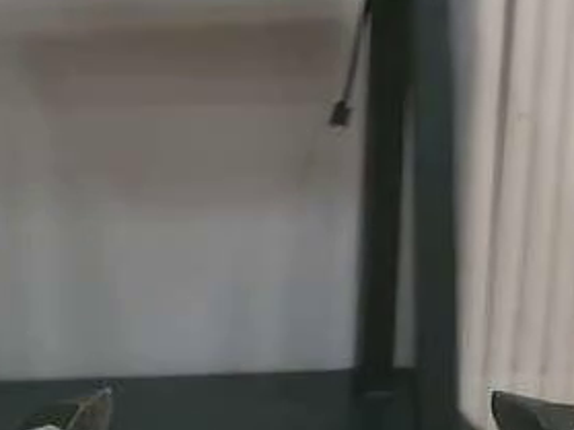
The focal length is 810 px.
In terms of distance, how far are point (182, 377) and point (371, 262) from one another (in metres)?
0.274

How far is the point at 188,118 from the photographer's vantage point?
991 millimetres

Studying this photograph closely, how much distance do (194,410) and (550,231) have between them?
448mm

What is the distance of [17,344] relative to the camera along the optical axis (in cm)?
100.7

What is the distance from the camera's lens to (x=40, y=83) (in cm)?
95.8

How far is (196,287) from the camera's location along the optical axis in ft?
3.379

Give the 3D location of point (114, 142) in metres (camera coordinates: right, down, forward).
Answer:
(-0.212, -0.088, 0.983)

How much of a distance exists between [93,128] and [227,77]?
0.573 feet

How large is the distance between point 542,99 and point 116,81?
493 mm

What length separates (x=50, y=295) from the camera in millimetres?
1004

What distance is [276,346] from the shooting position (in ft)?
3.473

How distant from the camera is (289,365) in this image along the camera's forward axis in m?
1.065

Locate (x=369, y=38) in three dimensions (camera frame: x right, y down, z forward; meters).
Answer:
(0.093, -0.200, 0.918)

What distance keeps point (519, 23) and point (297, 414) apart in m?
0.494

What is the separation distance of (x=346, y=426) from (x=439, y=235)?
0.814 feet

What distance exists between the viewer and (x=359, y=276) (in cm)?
96.7

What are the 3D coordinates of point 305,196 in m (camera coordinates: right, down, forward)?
(0.023, -0.023, 1.031)

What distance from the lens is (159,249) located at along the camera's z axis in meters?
1.014
